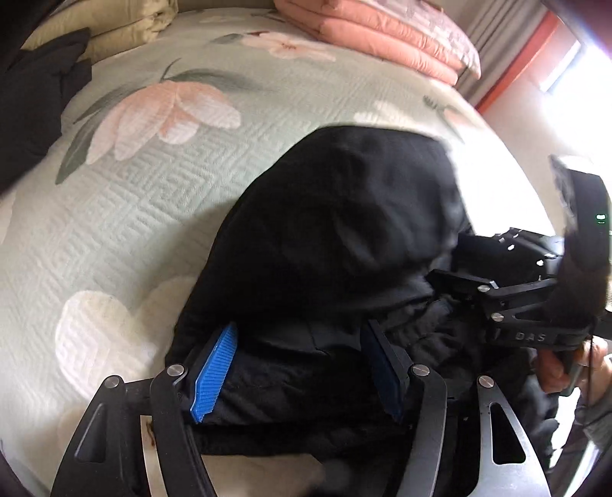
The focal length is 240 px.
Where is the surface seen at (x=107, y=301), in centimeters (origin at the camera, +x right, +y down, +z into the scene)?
(-12.6, 2.6, 11.2)

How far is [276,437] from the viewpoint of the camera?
0.100 meters

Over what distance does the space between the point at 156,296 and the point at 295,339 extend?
0.089 metres

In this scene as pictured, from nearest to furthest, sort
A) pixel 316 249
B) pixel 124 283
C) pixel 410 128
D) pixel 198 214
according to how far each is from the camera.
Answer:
pixel 316 249 → pixel 124 283 → pixel 198 214 → pixel 410 128

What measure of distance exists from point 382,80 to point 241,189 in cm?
43.7

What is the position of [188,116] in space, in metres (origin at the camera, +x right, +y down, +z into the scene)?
(-0.115, -0.148, 0.186)

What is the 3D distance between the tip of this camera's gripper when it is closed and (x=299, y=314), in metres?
0.022

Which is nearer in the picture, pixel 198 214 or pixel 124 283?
pixel 124 283

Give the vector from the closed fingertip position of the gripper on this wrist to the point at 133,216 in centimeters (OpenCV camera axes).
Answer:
(-12.1, -6.7, 0.6)

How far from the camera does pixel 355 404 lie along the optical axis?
3.99 inches

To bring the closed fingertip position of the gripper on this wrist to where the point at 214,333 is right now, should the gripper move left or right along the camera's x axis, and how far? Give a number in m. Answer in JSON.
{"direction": "left", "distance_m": 0.039}

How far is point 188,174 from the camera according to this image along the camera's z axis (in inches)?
6.29

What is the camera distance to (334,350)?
11.5 centimetres

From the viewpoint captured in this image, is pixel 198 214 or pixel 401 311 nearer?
pixel 401 311

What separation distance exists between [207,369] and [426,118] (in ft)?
1.609

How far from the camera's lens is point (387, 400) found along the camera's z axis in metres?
0.075

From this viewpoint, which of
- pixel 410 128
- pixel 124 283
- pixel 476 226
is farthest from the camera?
pixel 410 128

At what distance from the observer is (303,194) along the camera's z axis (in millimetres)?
100

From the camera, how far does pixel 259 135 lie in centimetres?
19.4

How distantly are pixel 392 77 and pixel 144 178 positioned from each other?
56.2cm

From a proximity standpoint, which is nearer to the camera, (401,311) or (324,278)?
(324,278)

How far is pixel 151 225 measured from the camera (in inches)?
5.43

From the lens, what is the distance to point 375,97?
0.306m

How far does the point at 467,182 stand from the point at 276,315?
1.174 feet

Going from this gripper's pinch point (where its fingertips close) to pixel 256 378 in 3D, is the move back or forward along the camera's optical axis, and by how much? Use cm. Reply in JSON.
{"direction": "back", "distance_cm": 2.2}

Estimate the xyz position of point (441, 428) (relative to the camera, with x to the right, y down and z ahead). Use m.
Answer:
(0.038, 0.046, 0.044)

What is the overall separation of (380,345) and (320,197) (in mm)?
69
